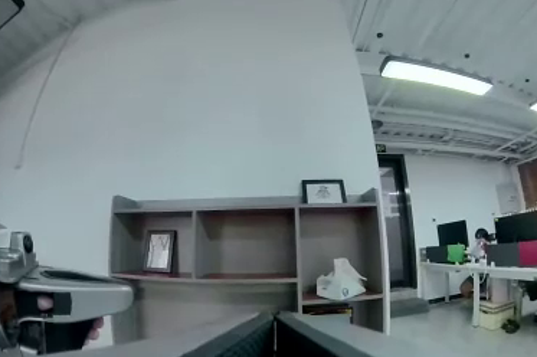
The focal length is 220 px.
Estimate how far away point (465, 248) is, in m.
2.257
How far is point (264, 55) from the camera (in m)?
0.885
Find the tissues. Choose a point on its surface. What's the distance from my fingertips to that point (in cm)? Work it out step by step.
Where the fingertips would meet: at (264, 313), depth ≈ 10.7 cm
Tissues: at (341, 278), depth ≈ 58.4 cm
Forward = object depth - fingertip depth = 58.4 - 10.7 = 47.7 cm
Right of the fingertips ≈ 18.6 cm
Down from the fingertips ≈ 13.7 cm
Total distance = √(forward² + right² + down²) = √(47.7² + 18.6² + 13.7²) = 53.0 cm
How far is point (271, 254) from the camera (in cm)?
73.3
